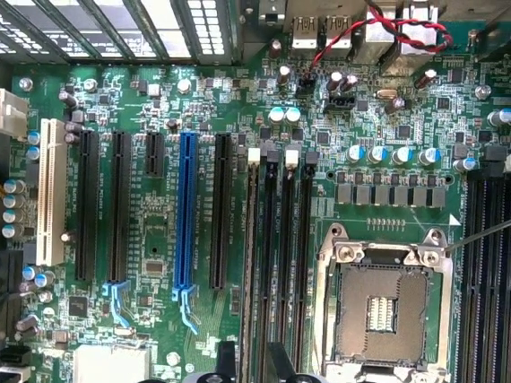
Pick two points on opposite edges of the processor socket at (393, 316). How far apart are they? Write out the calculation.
True size: about 7.8 cm
Endpoints: (313, 313), (450, 319)
Size in the image = sqrt((450 - 313)^2 + (319 - 313)^2) = 137 px
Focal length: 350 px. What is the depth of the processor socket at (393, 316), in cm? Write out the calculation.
Depth = focal length * true size / size in the image = 350 * 7.8 / 137 = 19.9 cm
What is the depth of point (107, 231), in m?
0.217
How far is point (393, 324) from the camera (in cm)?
20.4
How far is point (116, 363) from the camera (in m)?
0.209
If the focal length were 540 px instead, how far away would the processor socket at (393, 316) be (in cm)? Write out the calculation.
Depth = focal length * true size / size in the image = 540 * 7.8 / 137 = 30.7 cm
